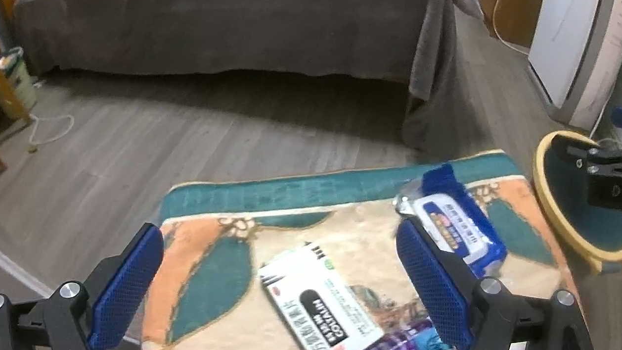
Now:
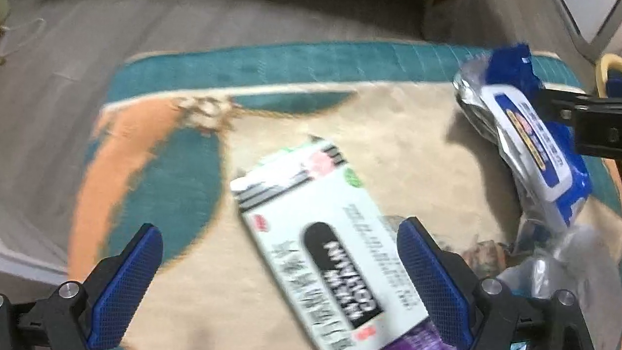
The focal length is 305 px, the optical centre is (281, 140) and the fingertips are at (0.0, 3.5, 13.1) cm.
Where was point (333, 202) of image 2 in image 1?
[317, 278]
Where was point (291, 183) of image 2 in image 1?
[293, 268]
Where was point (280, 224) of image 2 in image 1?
[286, 291]
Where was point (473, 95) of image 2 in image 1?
[408, 207]
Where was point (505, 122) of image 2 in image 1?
[427, 222]
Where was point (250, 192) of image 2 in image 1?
[269, 275]
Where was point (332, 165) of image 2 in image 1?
[317, 257]
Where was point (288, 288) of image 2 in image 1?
[292, 326]
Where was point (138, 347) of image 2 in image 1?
out of view
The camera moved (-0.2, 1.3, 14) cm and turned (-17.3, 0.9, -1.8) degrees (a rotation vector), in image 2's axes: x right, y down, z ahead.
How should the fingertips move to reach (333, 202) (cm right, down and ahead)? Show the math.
Match in image 1: (317, 278)
Lens distortion: too large to triangulate
Estimated depth ≈ 17.1 cm
Right of the camera = (x − centre x) × depth ÷ focal length = (333 − 281) × 17.1 ÷ 305 = 2.9 cm
Down from the camera = (y − centre y) × depth ÷ focal length = (202 − 140) × 17.1 ÷ 305 = 3.5 cm
From the fingertips = (right, down, depth) − fingertips = (2.9, 3.5, 17.1) − (0.0, 3.5, 13.1) = (2.9, 0.0, 4.0) cm
If I closed now, would that point be between the fingertips? no
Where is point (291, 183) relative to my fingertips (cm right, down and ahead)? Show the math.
Match in image 1: (293, 268)
Lens distortion: too large to triangulate
Estimated depth ≈ 17.7 cm
Right of the camera = (x − centre x) × depth ÷ focal length = (291 − 281) × 17.7 ÷ 305 = 0.6 cm
Down from the camera = (y − centre y) × depth ÷ focal length = (183 − 140) × 17.7 ÷ 305 = 2.5 cm
From the fingertips = (right, down, depth) − fingertips = (0.6, 2.5, 17.7) − (0.0, 3.5, 13.1) = (0.6, -1.0, 4.6) cm
If I closed now, would that point be between the fingertips? no
